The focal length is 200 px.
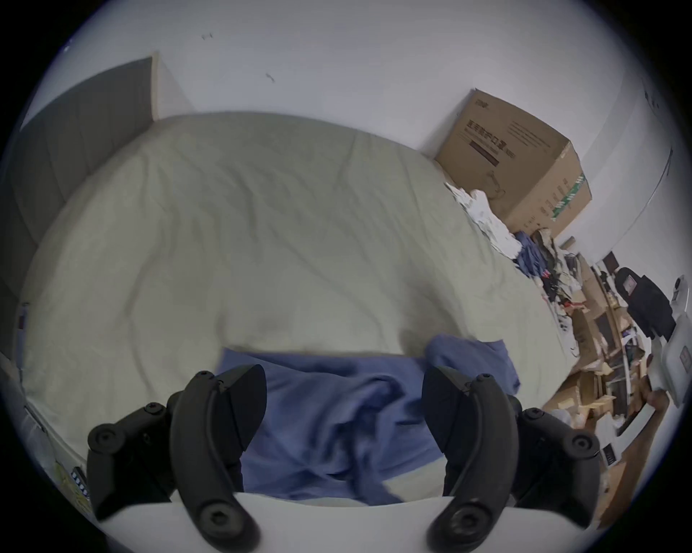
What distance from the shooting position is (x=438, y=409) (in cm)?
8.3

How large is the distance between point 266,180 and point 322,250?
0.216 meters

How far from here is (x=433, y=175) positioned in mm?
739

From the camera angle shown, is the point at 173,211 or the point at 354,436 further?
the point at 173,211

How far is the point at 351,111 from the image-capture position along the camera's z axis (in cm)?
75.0

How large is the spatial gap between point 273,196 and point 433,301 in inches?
13.80

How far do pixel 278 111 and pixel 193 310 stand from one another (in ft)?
3.098

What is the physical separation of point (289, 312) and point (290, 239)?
123 millimetres

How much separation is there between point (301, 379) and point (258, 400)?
0.118m

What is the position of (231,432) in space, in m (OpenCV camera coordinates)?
(-0.045, 0.062, 0.057)

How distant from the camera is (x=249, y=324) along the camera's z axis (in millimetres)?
223

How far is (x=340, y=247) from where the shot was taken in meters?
0.334

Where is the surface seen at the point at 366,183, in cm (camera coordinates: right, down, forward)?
(5.2, -24.2, 48.8)

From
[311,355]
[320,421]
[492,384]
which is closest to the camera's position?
[492,384]

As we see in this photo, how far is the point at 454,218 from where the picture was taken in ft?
1.833

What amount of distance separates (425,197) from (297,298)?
51.0 cm

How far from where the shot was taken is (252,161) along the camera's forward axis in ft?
1.342

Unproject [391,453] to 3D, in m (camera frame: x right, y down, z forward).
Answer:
(0.053, 0.204, 0.175)

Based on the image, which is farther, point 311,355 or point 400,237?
point 400,237

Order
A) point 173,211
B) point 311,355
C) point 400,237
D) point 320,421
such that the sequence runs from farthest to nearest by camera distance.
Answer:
point 400,237 > point 173,211 > point 311,355 > point 320,421

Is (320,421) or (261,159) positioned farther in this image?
(261,159)

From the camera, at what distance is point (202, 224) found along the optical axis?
0.898 ft

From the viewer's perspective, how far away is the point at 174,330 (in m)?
0.184
